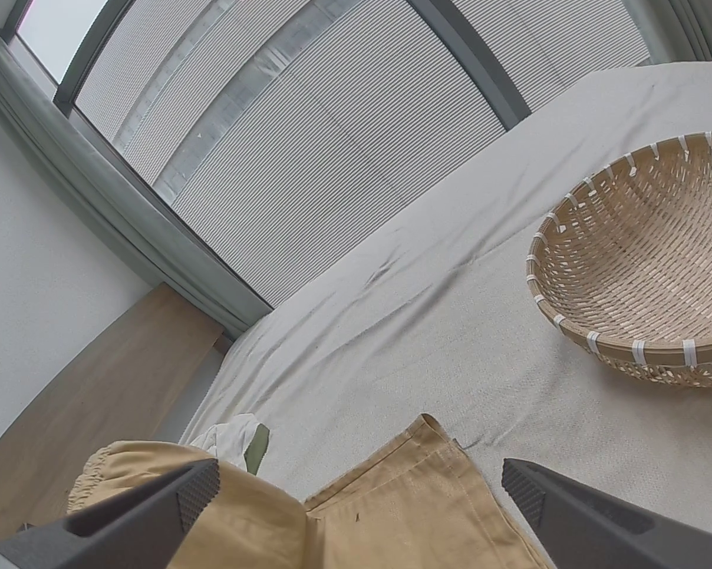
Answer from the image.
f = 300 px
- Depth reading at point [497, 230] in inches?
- 19.6 in
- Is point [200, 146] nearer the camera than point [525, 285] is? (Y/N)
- N
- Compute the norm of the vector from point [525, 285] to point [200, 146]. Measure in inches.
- 54.9 in
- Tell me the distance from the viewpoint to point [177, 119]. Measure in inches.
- 46.3 in
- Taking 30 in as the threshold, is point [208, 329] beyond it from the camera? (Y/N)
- Y
